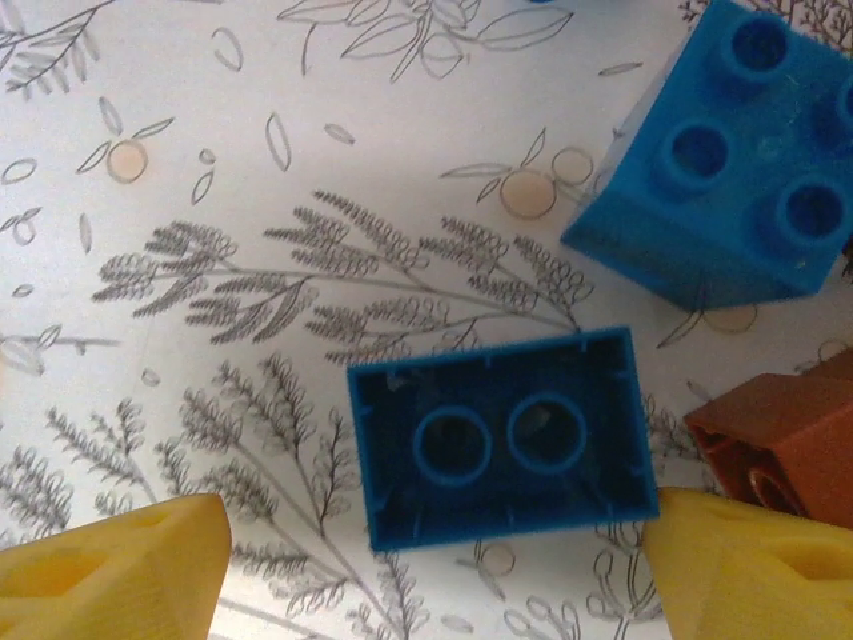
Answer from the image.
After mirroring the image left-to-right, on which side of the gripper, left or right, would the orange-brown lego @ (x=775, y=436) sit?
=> left
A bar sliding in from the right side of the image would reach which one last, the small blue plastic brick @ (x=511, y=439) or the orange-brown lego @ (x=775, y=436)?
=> the small blue plastic brick
